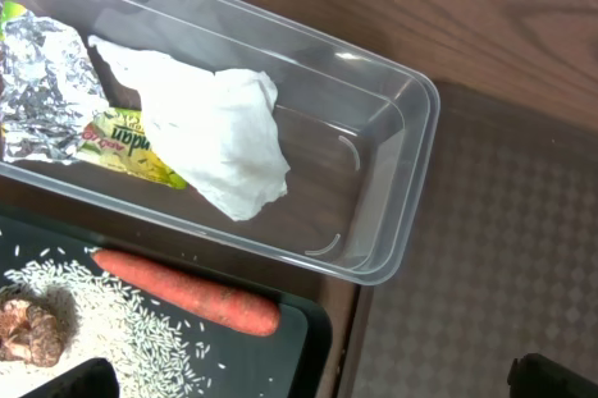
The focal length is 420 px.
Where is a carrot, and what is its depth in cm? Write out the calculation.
Position in the image: (228, 306)
Edge pixels: (96, 263), (277, 323)
Size in pixels = sqrt((277 - 96)^2 + (323 - 263)^2) = 191 px
Actual size ≈ 13.2 cm
Depth = focal length * actual size / size in pixels = 420 * 13.2 / 191 = 29.0 cm
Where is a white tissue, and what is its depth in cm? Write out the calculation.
Position in the image: (208, 123)
Edge pixels: (149, 140), (261, 73)
Size in pixels = sqrt((261 - 149)^2 + (140 - 73)^2) = 131 px
Actual size ≈ 9.2 cm
Depth = focal length * actual size / size in pixels = 420 * 9.2 / 131 = 29.5 cm
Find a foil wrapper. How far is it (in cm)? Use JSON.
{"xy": [51, 101], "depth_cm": 28.2}
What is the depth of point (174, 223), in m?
0.23
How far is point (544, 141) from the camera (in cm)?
37.2
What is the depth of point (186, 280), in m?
0.28
